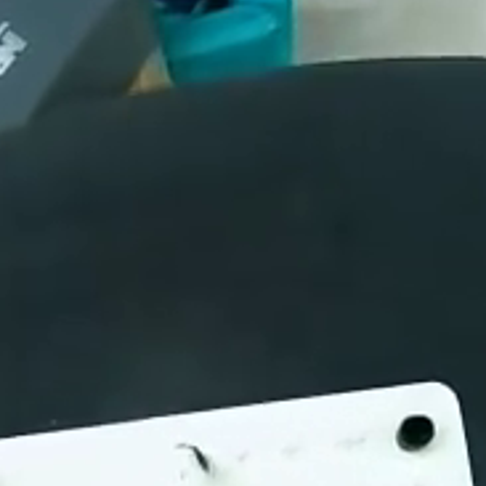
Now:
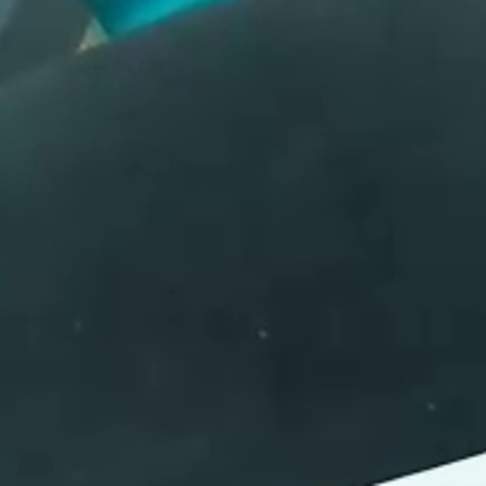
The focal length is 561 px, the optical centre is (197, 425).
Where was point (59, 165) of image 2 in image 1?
[134, 167]
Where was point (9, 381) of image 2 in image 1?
[77, 306]
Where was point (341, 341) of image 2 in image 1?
[308, 307]
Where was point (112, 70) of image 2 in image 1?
[181, 105]
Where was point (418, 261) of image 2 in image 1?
[368, 264]
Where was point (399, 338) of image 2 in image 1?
[347, 310]
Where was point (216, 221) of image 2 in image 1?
[238, 222]
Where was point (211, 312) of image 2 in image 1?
[226, 278]
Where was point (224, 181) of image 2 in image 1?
[248, 197]
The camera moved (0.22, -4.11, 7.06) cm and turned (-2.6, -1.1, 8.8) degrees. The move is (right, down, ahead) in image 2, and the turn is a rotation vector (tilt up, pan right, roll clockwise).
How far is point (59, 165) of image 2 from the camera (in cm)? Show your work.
In image 1: (134, 167)
Lens distortion: too large to triangulate
Depth ≈ 17.8 cm
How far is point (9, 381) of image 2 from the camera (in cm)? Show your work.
In image 1: (77, 306)
Lens distortion: too large to triangulate
Depth ≈ 16.7 cm
